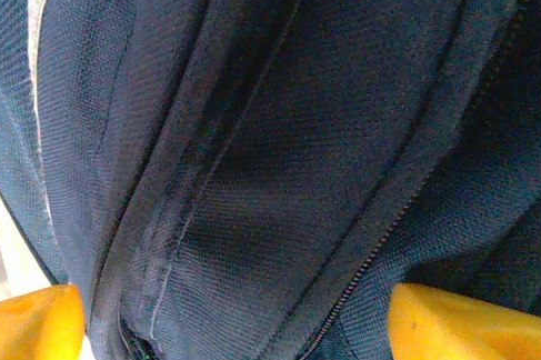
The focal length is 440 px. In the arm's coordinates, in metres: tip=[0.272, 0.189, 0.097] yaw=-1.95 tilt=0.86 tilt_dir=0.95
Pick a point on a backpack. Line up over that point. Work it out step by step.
Backpack: at (279, 97)
Going straight down, the gripper lands at: (264, 291)
Offset right in the picture ≈ 0.002 m
Offset up in the picture ≈ 0.045 m
Picture right, in the arm's axes = (cos(yaw), sin(yaw)) = (cos(-1.95), sin(-1.95)) = (-0.370, -0.929)
Picture up, in the arm's axes = (-sin(yaw), cos(yaw)) = (0.929, -0.370)
Move = offset right * picture right + offset up * picture up = 0.002 * (-0.370, -0.929) + 0.045 * (0.929, -0.370) = (0.041, -0.019) m
Target = tip + move = (0.272, 0.189) + (0.041, -0.019) = (0.313, 0.170) m
Length of the move = sqrt(0.041^2 + (-0.019)^2) = 0.045 m
Lined up before moving (within 0.02 m)? 0.045 >= 0.02, so no
